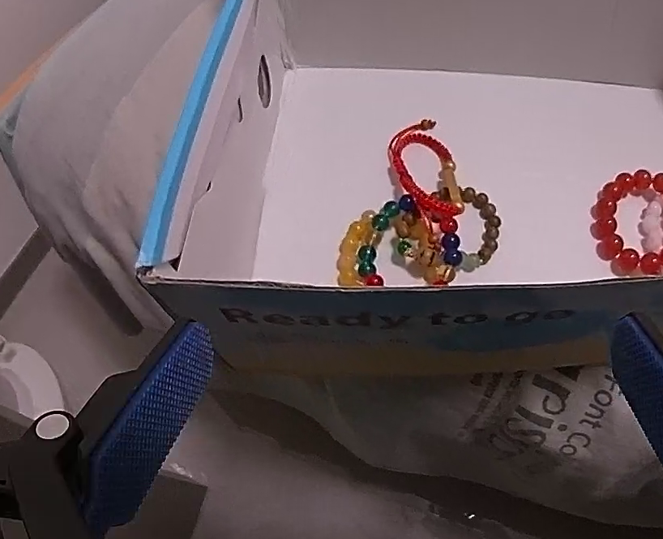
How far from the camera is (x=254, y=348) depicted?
0.694 ft

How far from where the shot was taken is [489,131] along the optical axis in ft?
1.04

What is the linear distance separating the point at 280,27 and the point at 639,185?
0.27 meters

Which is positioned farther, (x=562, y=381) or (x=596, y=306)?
(x=562, y=381)

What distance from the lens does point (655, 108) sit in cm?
32.4

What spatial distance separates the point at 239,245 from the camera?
0.25m

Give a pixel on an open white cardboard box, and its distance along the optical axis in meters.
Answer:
[495, 44], 0.319 meters

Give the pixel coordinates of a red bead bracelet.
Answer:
[645, 222]

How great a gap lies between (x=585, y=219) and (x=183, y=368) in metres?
0.27

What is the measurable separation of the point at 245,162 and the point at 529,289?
17.0 cm

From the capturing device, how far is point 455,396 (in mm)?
289

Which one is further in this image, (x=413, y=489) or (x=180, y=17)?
(x=413, y=489)

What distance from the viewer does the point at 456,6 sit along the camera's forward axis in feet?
0.97

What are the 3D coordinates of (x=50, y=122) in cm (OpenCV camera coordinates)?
(-25.4, -11.6, 37.7)

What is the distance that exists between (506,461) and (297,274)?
195 millimetres

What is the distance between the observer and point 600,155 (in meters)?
0.30

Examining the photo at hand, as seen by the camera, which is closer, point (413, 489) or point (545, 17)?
point (545, 17)

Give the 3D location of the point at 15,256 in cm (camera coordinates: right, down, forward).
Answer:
(-66.0, 0.2, 88.8)

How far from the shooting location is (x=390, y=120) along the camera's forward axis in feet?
1.07

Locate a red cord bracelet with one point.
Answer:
[418, 166]
